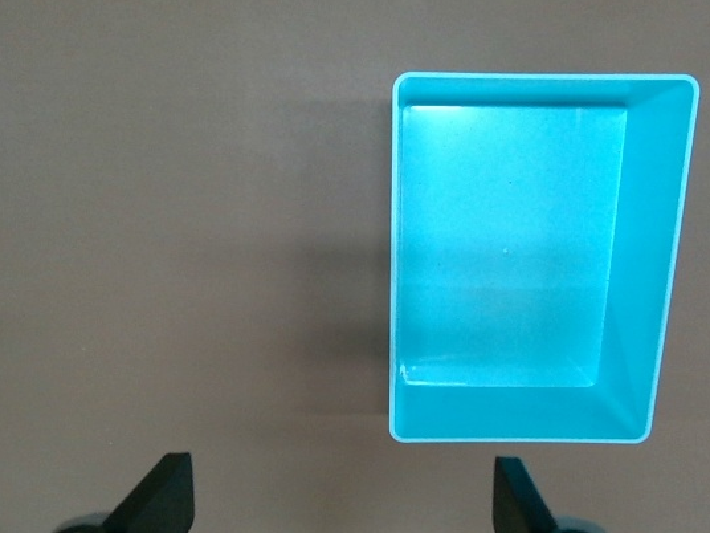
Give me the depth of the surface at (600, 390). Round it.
53 centimeters
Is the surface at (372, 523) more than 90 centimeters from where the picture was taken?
no
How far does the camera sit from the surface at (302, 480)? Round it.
59 centimeters
